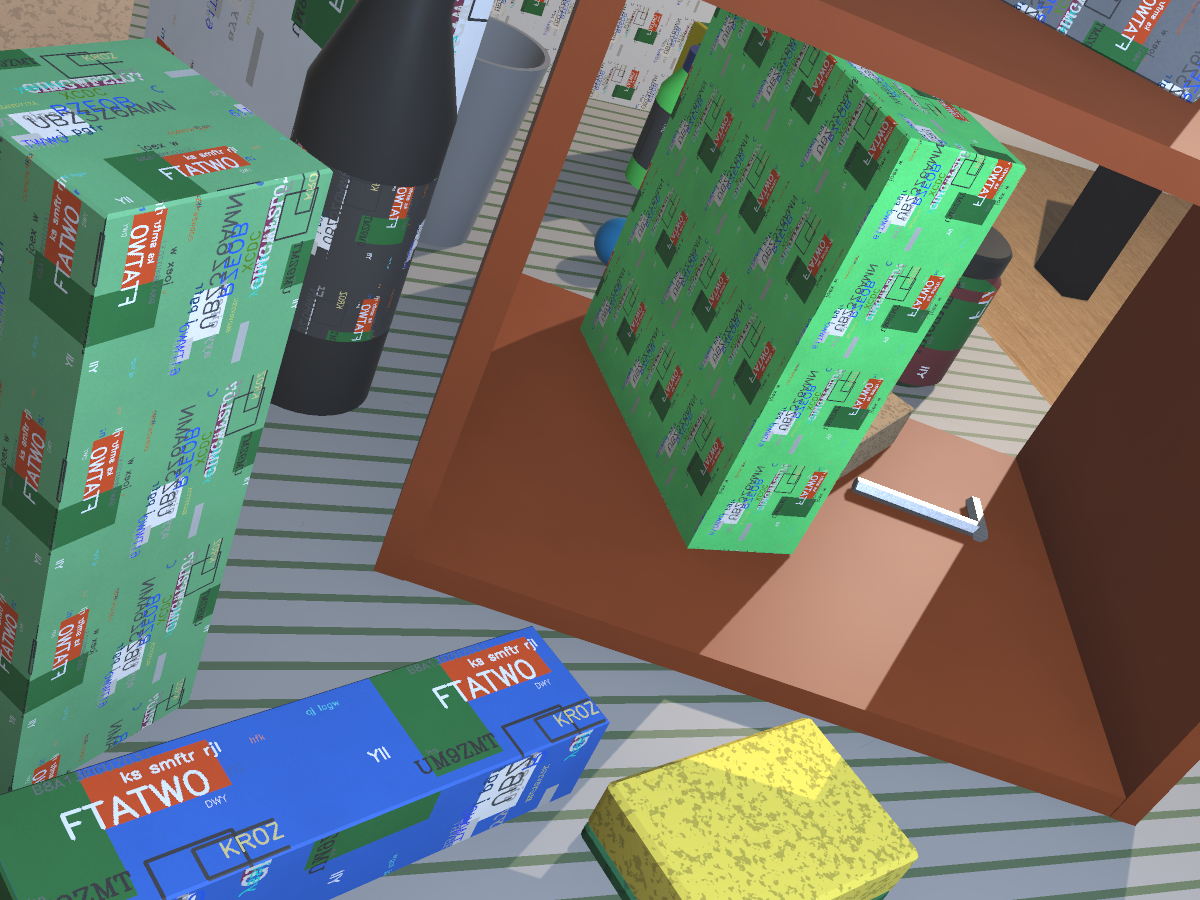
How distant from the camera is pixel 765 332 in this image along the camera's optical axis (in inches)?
20.58

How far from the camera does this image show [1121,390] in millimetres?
657

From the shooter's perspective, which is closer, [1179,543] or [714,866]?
[714,866]

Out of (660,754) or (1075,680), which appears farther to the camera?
(1075,680)

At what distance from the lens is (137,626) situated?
0.367m

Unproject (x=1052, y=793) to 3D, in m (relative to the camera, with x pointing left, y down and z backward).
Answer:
(-0.189, 0.143, -0.541)

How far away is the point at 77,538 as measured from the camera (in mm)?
319

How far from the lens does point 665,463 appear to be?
58.6cm

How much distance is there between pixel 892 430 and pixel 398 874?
380 mm

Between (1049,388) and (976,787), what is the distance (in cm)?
243.0

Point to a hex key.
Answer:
(926, 509)

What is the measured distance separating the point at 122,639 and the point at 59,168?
149mm

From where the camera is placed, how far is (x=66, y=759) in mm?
381

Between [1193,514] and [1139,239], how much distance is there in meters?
3.676

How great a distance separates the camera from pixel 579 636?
1.681 feet

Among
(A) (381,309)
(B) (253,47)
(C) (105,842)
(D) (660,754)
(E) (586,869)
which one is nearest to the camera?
(C) (105,842)

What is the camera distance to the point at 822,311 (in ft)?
1.622

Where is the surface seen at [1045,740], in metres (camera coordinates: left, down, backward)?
(-0.189, 0.123, -0.550)
